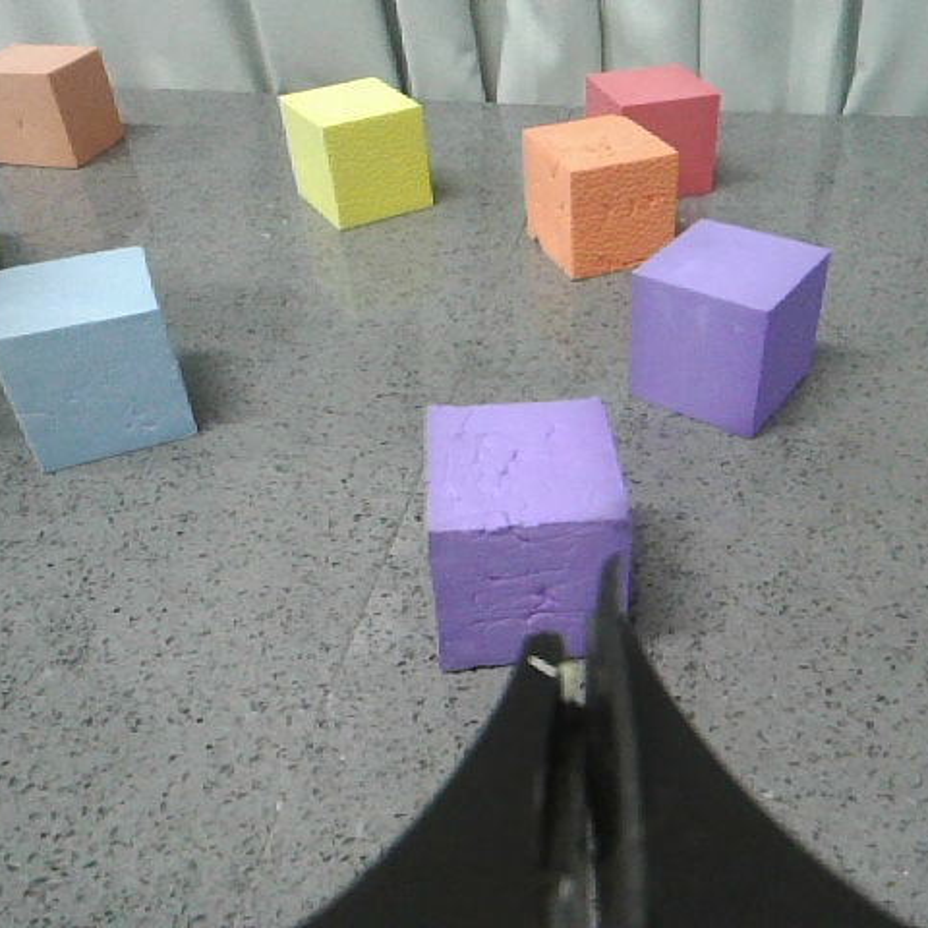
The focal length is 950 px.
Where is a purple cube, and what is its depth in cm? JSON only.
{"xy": [727, 300], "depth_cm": 35.9}
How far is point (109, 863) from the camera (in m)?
0.250
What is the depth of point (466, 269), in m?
0.508
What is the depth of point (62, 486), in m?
0.370
